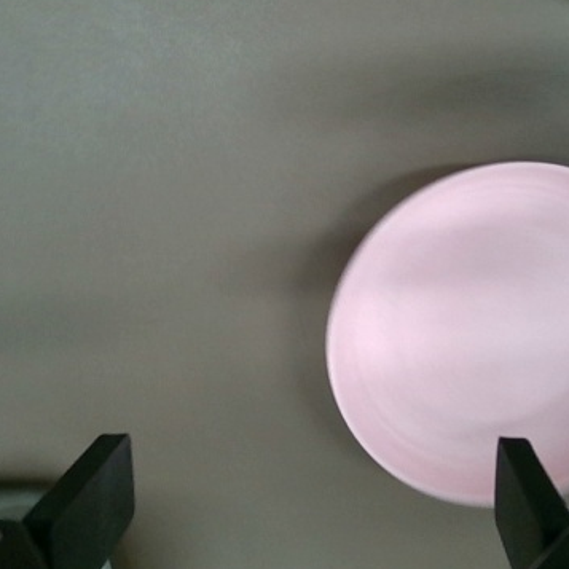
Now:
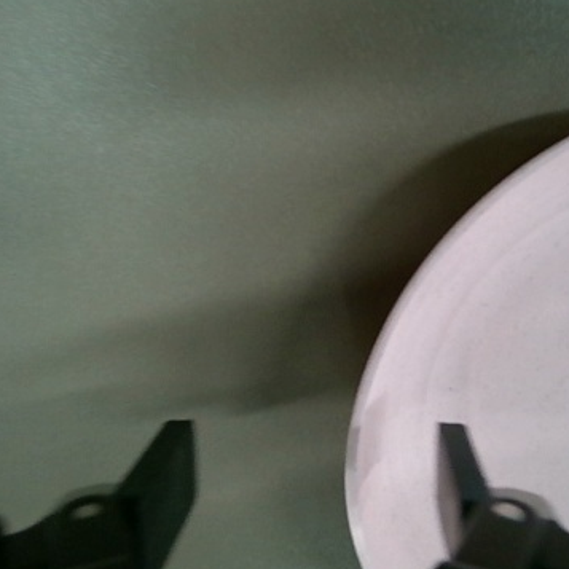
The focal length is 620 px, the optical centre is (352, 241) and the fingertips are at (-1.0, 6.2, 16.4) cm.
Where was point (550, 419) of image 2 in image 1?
[445, 329]
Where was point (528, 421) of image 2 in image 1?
[433, 328]
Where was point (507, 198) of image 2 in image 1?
[425, 201]
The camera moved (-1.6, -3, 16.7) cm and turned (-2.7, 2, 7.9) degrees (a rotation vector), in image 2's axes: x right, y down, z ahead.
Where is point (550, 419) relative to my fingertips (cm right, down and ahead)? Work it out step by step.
In image 1: (445, 329)
Lens distortion: small
Corrected for the turn = (445, 329) rotated by (2.7, -2, -7.9) degrees = (432, 287)
Disparity in y = 287 - 419 = -132 px
Pixels from centre = 287 - 241 = 46 px
Depth = (focal length * move down - pixels from centre * move ahead) / disparity = (620 * (-3) - 46 * 16.7) / (-132) = (-1860 - 768.2) / (-132) = -2628.2 / (-132) = 19.9 cm
Right of the camera = (x - centre x) * depth / focal length = (550 - 352) * 19.9 / 620 = 6.4 cm
Down from the camera = (y - centre y) * depth / focal length = (419 - 241) * 19.9 / 620 = 5.7 cm
Offset = (right, down, depth) - fingertips = (6.4, 5.7, 19.9) - (-1.0, 6.2, 16.4) = (7.4, -0.5, 3.5) cm
Between the fingers? no
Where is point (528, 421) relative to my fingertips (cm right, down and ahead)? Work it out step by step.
In image 1: (433, 328)
Lens distortion: small
Corrected for the turn = (433, 328) rotated by (2.7, -2, -7.9) degrees = (420, 288)
Disparity in y = 288 - 421 = -133 px
Pixels from centre = 288 - 241 = 47 px
Depth = (focal length * move down - pixels from centre * move ahead) / disparity = (620 * (-3) - 47 * 16.7) / (-133) = (-1860 - 784.9) / (-133) = -2644.9 / (-133) = 19.9 cm
Right of the camera = (x - centre x) * depth / focal length = (528 - 352) * 19.9 / 620 = 5.6 cm
Down from the camera = (y - centre y) * depth / focal length = (421 - 241) * 19.9 / 620 = 5.8 cm
Offset = (right, down, depth) - fingertips = (5.6, 5.8, 19.9) - (-1.0, 6.2, 16.4) = (6.6, -0.4, 3.5) cm
Between the fingers? no
